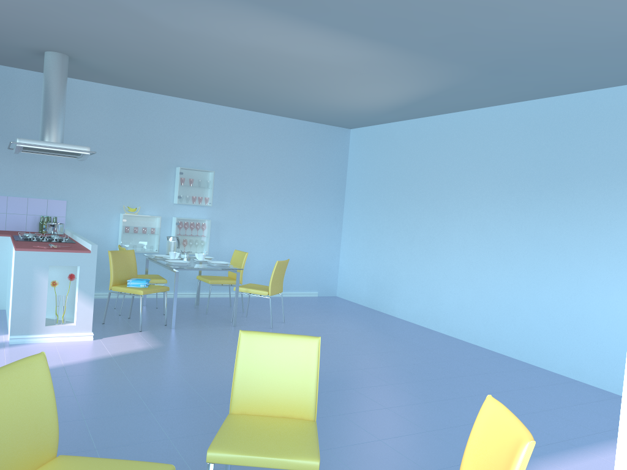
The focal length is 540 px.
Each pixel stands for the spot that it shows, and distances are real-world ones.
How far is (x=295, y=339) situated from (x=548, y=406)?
2.44 m

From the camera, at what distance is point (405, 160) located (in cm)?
683

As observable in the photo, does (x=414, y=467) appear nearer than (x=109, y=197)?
Yes

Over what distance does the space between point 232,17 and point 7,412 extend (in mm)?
2968

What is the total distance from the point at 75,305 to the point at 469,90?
405 centimetres

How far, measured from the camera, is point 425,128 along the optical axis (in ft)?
21.7

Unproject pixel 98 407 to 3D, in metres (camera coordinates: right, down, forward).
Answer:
(-1.23, 0.99, 3.11)

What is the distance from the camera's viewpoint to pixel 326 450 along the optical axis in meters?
2.80

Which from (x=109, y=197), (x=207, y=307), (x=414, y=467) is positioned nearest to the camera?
(x=414, y=467)

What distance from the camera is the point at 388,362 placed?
4.62 m

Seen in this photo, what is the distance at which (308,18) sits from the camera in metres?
3.60

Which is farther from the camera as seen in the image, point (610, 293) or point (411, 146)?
point (411, 146)

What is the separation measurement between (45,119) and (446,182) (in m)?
4.17

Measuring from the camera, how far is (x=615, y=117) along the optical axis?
457 centimetres

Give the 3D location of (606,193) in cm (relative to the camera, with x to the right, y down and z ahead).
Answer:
(244, -34, 452)

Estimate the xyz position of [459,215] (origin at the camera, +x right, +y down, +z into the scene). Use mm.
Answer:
(1589, -216, 5907)

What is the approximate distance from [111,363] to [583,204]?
159 inches

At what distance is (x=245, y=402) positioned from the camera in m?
2.23

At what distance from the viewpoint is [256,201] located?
290 inches

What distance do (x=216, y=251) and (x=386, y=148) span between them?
263cm

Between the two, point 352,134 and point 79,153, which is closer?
point 79,153

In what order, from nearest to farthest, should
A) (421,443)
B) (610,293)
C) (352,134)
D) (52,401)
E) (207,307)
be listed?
(52,401), (421,443), (610,293), (207,307), (352,134)

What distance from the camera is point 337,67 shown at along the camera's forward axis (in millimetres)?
4752
